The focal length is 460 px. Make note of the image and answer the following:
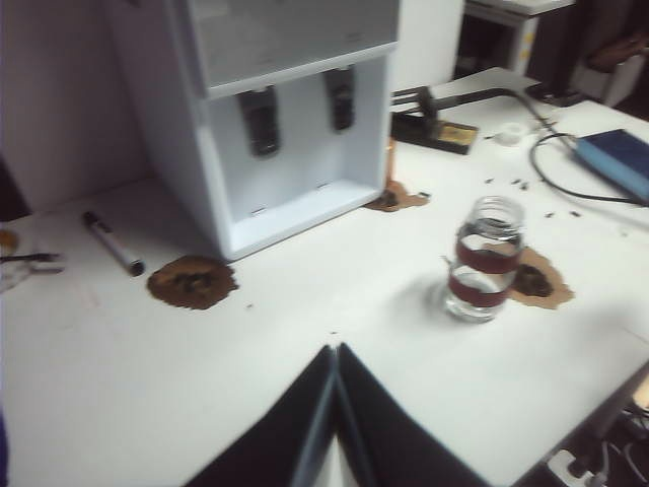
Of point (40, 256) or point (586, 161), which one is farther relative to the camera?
point (586, 161)

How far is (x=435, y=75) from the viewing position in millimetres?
948

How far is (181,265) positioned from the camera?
581 mm

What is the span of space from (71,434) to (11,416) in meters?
0.069

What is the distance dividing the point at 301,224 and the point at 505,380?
308 mm

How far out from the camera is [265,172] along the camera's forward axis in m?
0.581

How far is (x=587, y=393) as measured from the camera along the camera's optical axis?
0.436 m

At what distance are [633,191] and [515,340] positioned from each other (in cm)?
35.1

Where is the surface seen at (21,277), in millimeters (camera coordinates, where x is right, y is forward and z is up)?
(-385, 570, -40)

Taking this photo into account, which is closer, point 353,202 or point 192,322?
point 192,322

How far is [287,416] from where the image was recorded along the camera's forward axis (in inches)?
2.82

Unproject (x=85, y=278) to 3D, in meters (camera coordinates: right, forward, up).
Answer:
(-0.306, 0.571, -0.041)

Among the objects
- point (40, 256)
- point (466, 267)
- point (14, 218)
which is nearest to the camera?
point (466, 267)

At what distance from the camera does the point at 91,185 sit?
0.708m

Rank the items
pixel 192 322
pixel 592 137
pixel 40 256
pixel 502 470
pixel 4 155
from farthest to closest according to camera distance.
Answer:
pixel 592 137
pixel 4 155
pixel 40 256
pixel 192 322
pixel 502 470

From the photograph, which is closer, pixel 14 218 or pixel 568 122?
pixel 14 218

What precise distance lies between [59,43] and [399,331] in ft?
1.805

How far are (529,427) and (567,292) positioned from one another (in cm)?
18.7

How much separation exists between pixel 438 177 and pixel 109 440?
21.54 inches

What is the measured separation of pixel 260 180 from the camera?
0.583 m

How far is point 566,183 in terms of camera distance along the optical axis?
0.701 m

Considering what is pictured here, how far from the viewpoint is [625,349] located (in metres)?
0.472

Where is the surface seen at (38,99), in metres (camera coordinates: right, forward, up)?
(-0.389, 0.607, 0.191)
